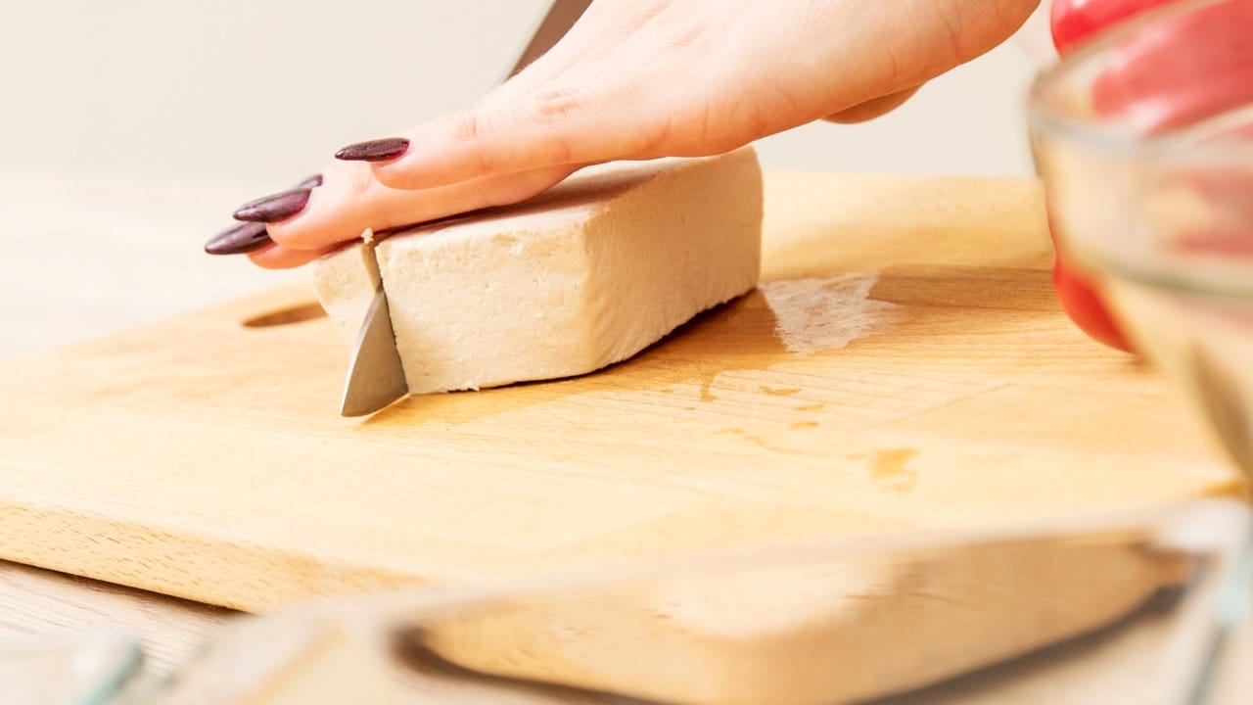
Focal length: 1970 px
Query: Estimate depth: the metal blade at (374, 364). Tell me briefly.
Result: About 45.5 cm.
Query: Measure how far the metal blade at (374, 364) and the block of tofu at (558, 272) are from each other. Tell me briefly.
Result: Best guess: 4.8 cm.
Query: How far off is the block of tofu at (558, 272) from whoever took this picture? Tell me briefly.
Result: Maybe 44.5 cm.
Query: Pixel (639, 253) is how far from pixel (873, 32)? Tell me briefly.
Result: About 7.5 cm apart.
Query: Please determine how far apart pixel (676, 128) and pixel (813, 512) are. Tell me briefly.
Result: Close to 11.4 cm.
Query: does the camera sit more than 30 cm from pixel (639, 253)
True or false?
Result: True.
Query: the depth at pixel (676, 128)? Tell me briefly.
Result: Roughly 44.2 cm from the viewpoint.
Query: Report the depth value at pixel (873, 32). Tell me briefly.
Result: Maybe 43.0 cm.
